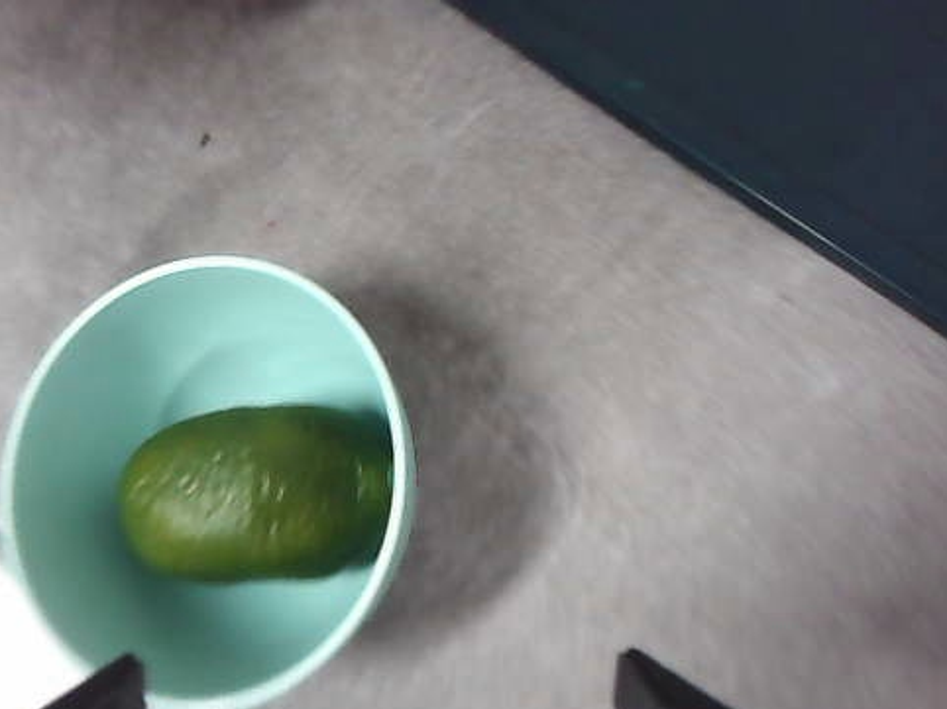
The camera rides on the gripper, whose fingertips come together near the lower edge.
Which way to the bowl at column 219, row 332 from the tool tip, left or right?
Confirmed: left.
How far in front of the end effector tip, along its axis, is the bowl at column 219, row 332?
16.1 cm from the fingertips.
